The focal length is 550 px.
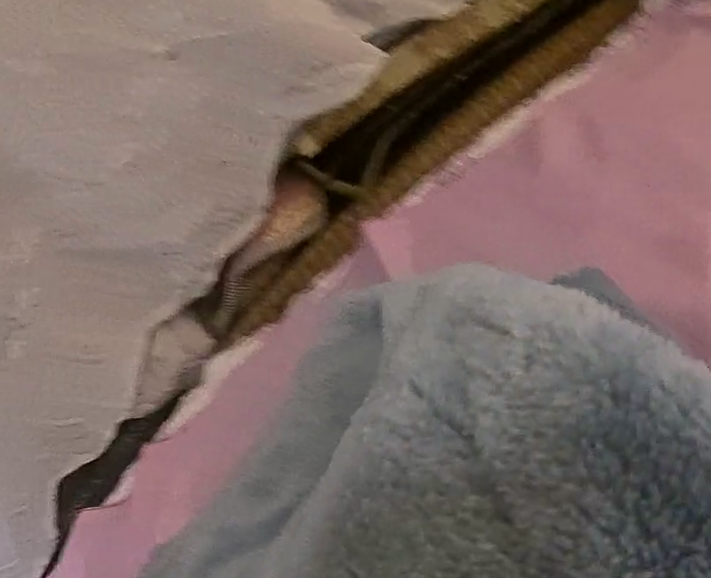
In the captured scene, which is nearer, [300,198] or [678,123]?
[678,123]

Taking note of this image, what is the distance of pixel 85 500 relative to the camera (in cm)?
54.0

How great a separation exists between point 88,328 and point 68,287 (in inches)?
1.83

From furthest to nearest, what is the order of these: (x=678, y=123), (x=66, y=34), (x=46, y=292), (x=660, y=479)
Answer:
(x=46, y=292) → (x=66, y=34) → (x=678, y=123) → (x=660, y=479)

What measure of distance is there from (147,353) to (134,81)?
261 millimetres

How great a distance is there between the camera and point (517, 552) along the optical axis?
0.056 metres

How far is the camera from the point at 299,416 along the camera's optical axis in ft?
0.702

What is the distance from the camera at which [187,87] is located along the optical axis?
0.449m

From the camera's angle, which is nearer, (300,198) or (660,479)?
(660,479)

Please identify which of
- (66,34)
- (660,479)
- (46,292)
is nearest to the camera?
(660,479)

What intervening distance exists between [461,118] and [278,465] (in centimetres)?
38.9

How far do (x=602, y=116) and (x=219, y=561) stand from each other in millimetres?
293

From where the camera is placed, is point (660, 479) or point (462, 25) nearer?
point (660, 479)

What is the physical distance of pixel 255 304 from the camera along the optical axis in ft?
1.712

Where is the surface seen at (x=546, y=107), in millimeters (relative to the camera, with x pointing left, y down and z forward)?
(-116, -123, 327)

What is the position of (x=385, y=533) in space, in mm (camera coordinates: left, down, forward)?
(-3, 31, 65)

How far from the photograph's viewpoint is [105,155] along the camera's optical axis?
18.07 inches

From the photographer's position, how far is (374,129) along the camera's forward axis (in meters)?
0.504

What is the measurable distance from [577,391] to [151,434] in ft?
1.799

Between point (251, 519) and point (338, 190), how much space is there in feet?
1.230

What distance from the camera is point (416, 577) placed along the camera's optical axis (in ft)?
0.195

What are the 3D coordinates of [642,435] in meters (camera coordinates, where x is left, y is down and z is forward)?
(-0.033, 0.016, 0.056)

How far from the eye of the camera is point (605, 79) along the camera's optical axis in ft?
0.989
